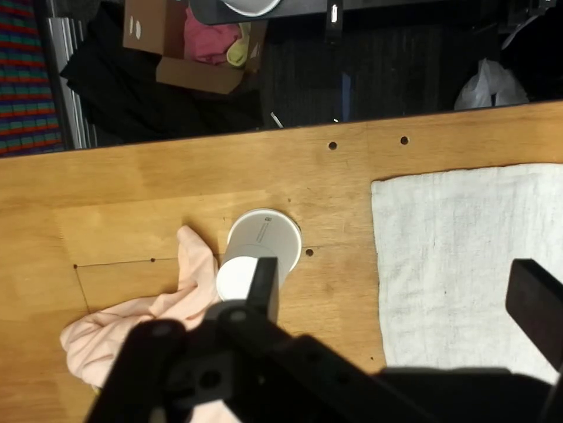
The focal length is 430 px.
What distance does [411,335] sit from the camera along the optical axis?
1.771 feet

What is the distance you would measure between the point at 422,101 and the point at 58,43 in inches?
44.77

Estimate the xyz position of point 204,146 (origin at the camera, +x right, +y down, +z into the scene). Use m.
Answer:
(-0.089, -0.076, 0.515)

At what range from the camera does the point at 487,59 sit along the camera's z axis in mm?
1197

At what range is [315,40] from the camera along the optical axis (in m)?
1.375

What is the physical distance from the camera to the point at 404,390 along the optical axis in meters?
0.086

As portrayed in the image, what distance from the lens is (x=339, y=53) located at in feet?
4.522

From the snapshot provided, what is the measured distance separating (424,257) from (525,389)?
44.1 centimetres

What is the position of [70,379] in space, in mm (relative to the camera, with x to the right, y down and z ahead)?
(-300, 241, 638)

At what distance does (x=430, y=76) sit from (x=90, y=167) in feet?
3.800

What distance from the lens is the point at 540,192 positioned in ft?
1.533

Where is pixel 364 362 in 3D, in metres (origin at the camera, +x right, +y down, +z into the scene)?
(0.111, 0.201, 0.565)

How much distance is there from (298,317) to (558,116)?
0.385 metres

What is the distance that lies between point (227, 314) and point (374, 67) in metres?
1.393

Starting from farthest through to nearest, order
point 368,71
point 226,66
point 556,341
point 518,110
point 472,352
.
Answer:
point 368,71 > point 226,66 > point 472,352 > point 518,110 > point 556,341

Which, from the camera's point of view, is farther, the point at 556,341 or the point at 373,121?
the point at 373,121

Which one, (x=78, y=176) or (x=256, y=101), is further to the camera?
(x=256, y=101)

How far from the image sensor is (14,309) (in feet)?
2.018

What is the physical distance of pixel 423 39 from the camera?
1335 mm

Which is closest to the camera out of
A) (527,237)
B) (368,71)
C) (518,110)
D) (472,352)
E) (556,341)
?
(556,341)

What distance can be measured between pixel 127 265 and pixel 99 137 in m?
1.014

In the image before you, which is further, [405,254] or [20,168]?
[20,168]

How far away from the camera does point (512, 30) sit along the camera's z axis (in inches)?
22.73
